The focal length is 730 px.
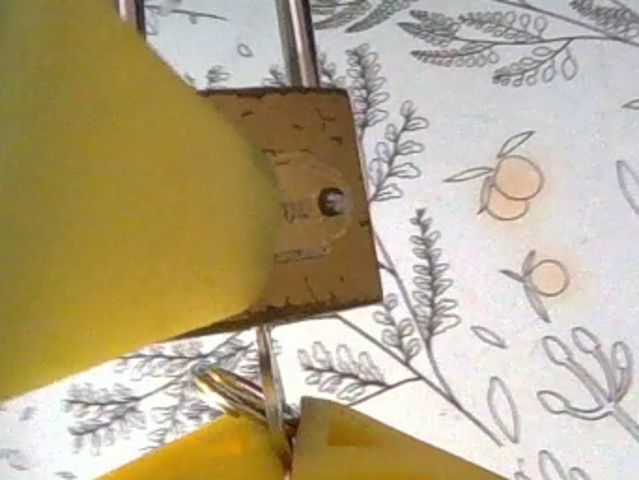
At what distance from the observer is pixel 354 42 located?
16.2 centimetres

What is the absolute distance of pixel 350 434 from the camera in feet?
0.276

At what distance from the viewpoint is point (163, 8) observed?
0.583 ft

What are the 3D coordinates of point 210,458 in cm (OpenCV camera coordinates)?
(-1.1, 2.3, 7.8)

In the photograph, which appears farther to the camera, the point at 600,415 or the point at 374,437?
the point at 600,415

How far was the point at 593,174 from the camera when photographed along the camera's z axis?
0.473 feet

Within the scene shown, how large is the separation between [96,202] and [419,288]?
0.331 feet

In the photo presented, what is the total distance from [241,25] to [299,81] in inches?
3.60

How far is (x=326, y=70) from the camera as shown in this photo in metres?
0.163

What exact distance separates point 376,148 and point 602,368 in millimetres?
61

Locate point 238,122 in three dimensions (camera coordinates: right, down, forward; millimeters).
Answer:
(-9, -13, 78)

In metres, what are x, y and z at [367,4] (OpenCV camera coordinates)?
(0.011, -0.054, 0.164)

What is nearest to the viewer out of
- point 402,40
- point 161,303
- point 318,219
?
point 161,303

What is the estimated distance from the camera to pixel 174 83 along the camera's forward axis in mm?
62

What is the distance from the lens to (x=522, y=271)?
144 mm

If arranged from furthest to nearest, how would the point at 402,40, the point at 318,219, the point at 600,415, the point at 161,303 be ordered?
the point at 402,40
the point at 600,415
the point at 318,219
the point at 161,303

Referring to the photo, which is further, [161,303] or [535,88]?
[535,88]

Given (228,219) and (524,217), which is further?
(524,217)

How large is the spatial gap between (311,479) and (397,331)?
0.075 meters

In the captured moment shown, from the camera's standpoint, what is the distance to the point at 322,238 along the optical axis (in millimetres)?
82

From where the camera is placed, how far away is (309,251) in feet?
0.266

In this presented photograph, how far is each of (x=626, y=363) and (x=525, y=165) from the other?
4.1 cm

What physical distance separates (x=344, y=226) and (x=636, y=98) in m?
0.089
